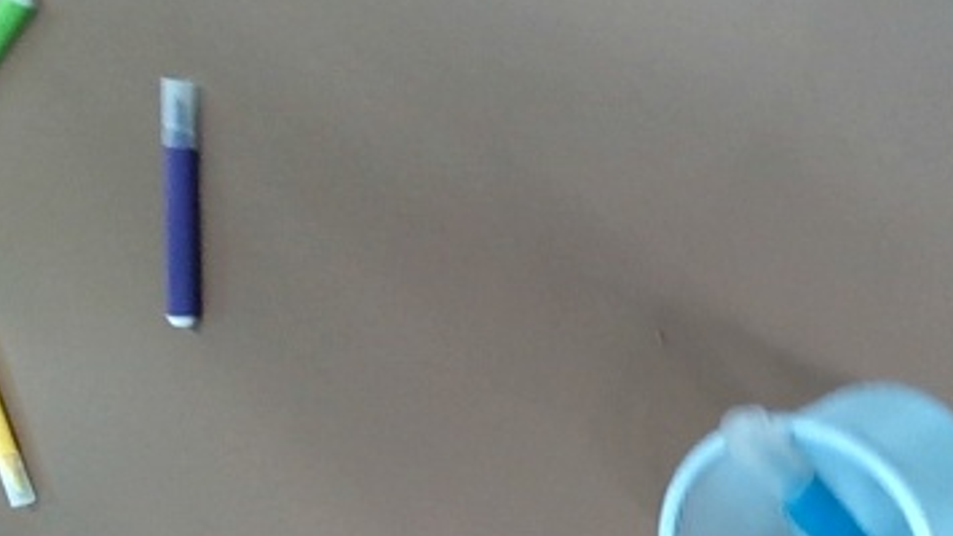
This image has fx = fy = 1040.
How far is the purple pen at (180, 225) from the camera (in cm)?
55.8
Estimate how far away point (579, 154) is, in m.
0.436
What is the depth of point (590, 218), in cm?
43.9
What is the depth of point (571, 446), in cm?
46.4
